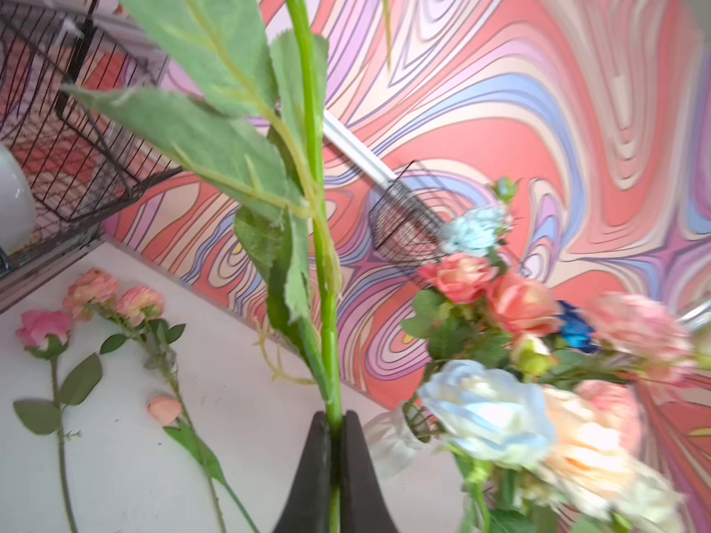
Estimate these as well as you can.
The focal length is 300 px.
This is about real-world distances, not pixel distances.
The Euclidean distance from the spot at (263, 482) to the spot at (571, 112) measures 833 mm.
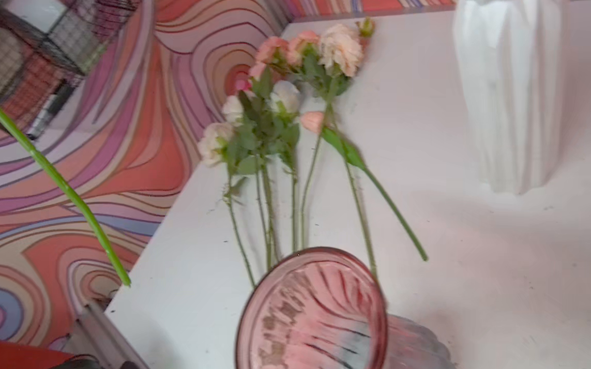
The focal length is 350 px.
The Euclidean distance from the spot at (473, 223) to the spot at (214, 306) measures 386 mm.
